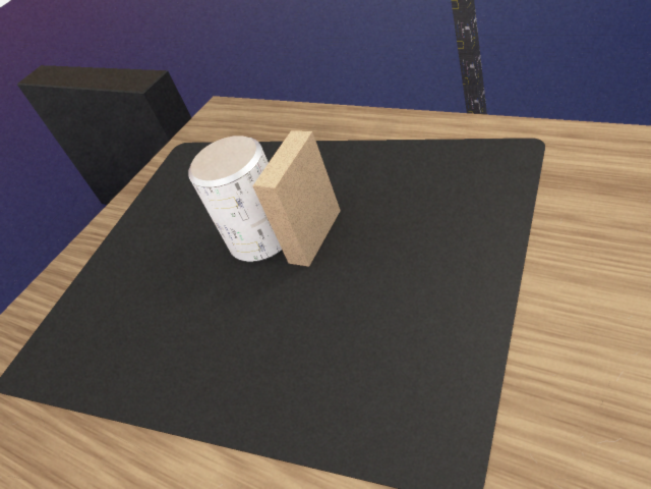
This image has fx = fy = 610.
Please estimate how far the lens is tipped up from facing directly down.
47°
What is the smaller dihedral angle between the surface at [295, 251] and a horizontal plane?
90°
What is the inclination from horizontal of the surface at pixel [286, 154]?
0°
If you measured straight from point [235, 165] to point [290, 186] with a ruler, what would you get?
55 mm
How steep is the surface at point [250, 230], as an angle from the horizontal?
90°
